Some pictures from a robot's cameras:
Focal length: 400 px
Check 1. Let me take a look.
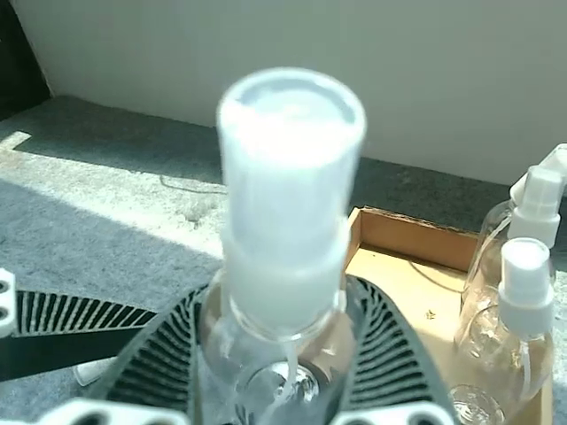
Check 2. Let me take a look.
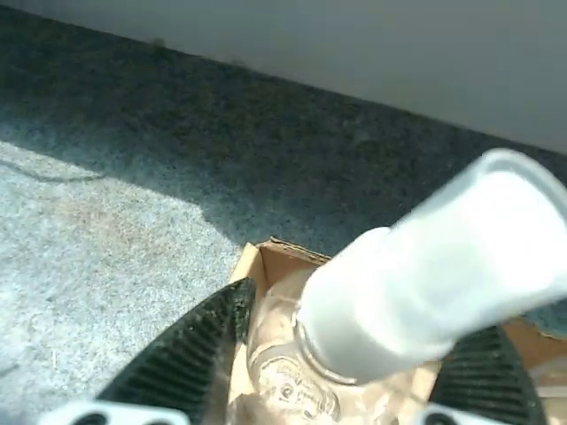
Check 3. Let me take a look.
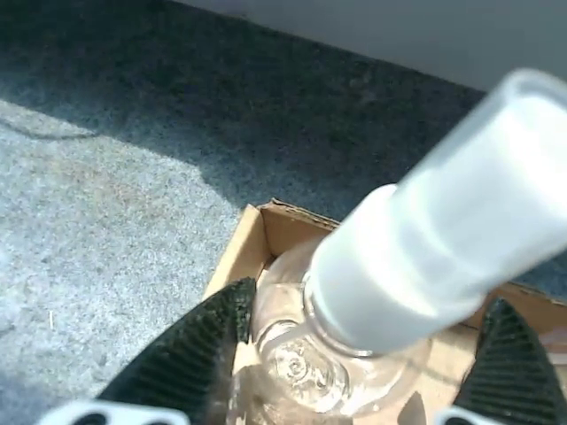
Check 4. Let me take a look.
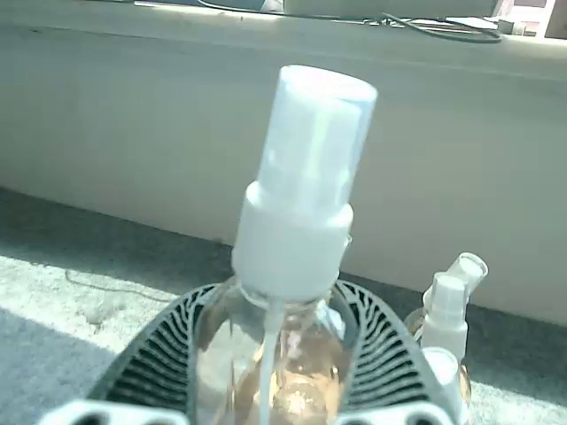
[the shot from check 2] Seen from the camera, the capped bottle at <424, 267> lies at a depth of 8 cm.
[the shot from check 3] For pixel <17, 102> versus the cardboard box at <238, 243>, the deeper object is pixel <17, 102>.
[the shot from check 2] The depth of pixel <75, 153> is 23 cm.
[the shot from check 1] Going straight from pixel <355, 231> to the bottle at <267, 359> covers 25 cm.
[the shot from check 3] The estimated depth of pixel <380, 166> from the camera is 21 cm.
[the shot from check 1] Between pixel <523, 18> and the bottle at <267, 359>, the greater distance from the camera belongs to pixel <523, 18>.
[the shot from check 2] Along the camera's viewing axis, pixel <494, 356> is 9 cm out.
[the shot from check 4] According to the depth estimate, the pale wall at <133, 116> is 48 cm from the camera.
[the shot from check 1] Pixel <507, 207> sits 26 cm from the camera.
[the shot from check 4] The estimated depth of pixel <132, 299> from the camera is 40 cm.
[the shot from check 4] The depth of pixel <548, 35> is 35 cm.
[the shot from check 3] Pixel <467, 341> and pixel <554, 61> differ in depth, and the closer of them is pixel <467, 341>.
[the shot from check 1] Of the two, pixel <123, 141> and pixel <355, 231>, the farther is pixel <123, 141>.
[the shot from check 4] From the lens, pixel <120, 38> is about 45 cm away.
